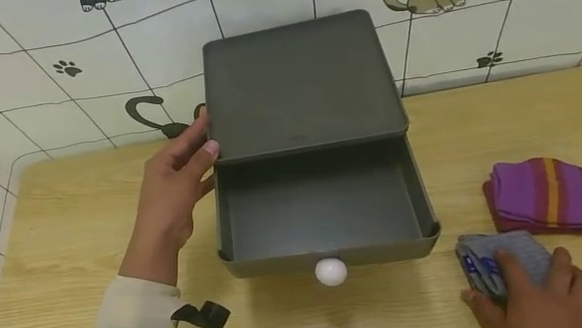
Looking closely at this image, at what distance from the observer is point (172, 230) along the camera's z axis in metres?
0.436

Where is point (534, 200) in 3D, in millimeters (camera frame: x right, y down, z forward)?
(282, 50, 615)

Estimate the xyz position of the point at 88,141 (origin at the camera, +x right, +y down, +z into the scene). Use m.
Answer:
(-0.337, -0.043, 0.754)

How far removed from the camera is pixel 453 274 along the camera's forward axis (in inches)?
23.76

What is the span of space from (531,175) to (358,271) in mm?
243

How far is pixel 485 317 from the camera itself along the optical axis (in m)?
0.543

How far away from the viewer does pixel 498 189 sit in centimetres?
63.1

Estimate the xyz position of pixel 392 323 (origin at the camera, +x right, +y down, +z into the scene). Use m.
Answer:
(0.116, 0.208, 0.572)

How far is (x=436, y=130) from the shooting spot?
0.758 metres

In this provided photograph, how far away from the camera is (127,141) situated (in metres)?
0.765

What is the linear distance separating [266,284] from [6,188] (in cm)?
45.5

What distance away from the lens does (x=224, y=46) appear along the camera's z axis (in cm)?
57.5

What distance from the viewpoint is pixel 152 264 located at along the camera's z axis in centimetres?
42.6

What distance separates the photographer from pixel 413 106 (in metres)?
0.796
